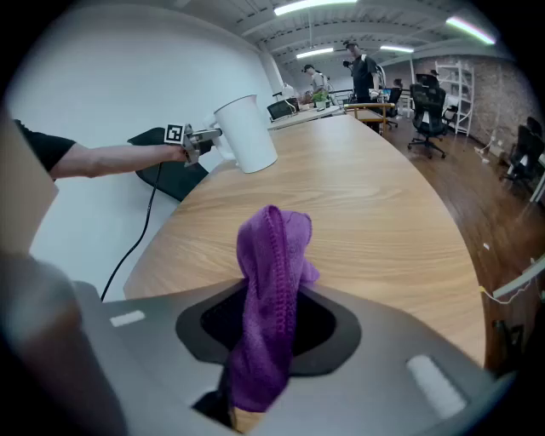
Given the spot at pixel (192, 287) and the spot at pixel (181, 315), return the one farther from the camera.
the spot at pixel (192, 287)
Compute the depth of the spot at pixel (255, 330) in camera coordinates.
roughly 77 mm
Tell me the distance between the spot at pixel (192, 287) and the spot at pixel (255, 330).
roughly 141 mm
